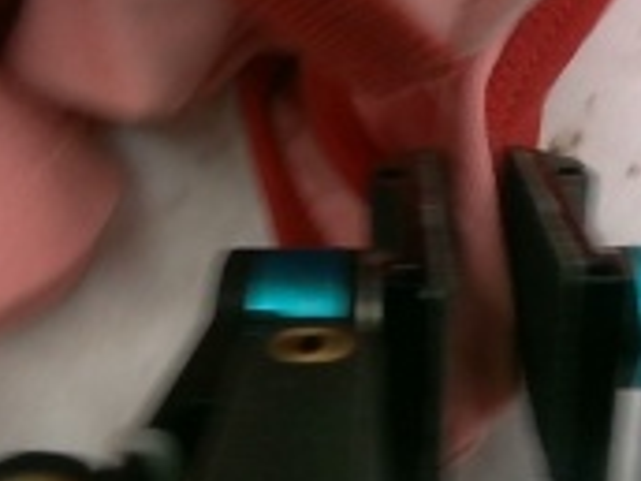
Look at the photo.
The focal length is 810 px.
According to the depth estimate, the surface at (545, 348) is 0.081 meters from the camera.
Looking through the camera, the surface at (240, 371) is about 0.068 meters away.
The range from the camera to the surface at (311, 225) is 0.106 meters.
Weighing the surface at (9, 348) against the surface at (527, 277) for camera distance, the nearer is the surface at (527, 277).
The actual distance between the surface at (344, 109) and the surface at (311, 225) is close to 0.016 meters.
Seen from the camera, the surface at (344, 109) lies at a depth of 0.105 meters.
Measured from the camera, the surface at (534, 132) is 0.112 meters away.
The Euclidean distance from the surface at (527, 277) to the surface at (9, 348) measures 0.074 meters.
